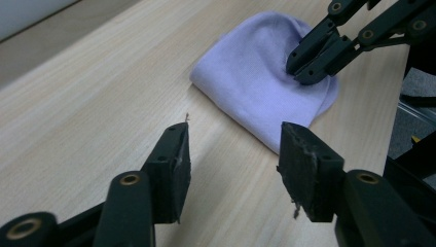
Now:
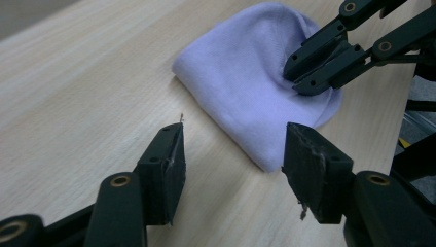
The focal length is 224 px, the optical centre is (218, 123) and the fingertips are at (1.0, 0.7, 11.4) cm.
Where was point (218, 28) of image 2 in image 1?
[226, 38]
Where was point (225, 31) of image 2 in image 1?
[232, 40]
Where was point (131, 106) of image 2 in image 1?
[140, 119]
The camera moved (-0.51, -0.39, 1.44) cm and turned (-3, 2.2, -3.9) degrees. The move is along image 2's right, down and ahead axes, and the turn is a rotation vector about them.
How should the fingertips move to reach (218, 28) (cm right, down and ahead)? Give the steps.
Same point in image 1: (226, 38)
Lens distortion: small
With the camera's turn undone = (226, 38) rotated by (3, -2.2, 3.9) degrees = (224, 25)
Disparity in x = 224 - 218 = 6 px, too small to triangulate
Depth ~ 13.0 cm
Right of the camera = (x - centre x) * depth / focal length = (218 - 218) * 13.0 / 224 = 0.0 cm
Down from the camera = (y - centre y) * depth / focal length = (28 - 123) * 13.0 / 224 = -5.5 cm
From the fingertips = (right, down, depth) - fingertips = (0.0, -5.5, 13.0) - (1.0, 0.7, 11.4) = (-1.0, -6.2, 1.6) cm
Would the fingertips close on that exact spot? no
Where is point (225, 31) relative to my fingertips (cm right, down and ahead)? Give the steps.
Same point in image 1: (232, 40)
Lens distortion: small
With the camera's turn undone = (232, 40) rotated by (3, -2.2, 3.9) degrees = (230, 27)
Disparity in x = 230 - 225 = 5 px, too small to triangulate
Depth ~ 12.9 cm
Right of the camera = (x - centre x) * depth / focal length = (225 - 218) * 12.9 / 224 = 0.4 cm
Down from the camera = (y - centre y) * depth / focal length = (31 - 123) * 12.9 / 224 = -5.3 cm
From the fingertips = (right, down, depth) - fingertips = (0.4, -5.3, 12.9) - (1.0, 0.7, 11.4) = (-0.6, -6.0, 1.5) cm
Would the fingertips close on that exact spot? no
